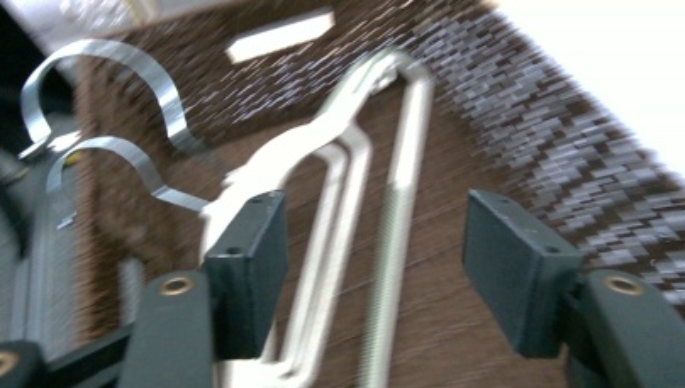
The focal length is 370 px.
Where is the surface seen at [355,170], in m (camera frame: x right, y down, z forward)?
(0.011, -0.020, 0.308)

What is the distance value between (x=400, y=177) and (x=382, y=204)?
0.028 m

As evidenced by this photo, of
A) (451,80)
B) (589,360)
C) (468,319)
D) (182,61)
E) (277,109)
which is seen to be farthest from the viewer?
(277,109)

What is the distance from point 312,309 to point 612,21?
40.8 centimetres

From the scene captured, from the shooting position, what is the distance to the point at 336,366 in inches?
9.39

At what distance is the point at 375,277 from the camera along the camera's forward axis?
10.39 inches

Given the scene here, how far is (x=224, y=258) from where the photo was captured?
0.075 metres

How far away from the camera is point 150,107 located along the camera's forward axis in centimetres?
30.3

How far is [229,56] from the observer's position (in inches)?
11.77

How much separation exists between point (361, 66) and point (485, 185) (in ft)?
0.522

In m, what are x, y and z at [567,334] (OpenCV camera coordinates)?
(0.045, 0.028, 0.072)

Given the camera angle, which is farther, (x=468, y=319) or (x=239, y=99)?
(x=239, y=99)

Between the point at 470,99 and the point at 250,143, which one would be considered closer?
the point at 470,99

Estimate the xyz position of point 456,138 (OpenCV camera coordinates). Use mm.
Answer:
(99, -48, 315)

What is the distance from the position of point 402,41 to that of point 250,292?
0.321 m

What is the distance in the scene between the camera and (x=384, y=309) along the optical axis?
0.253m

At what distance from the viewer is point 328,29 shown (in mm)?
311

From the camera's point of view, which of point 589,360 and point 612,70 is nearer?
point 589,360

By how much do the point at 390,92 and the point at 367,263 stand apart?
16.6 centimetres

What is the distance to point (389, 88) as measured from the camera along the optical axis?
34.6cm

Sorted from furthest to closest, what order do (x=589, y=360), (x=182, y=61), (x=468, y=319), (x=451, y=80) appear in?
(x=451, y=80) → (x=182, y=61) → (x=468, y=319) → (x=589, y=360)

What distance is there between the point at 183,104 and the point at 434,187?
22.3cm

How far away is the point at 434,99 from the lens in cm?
33.7
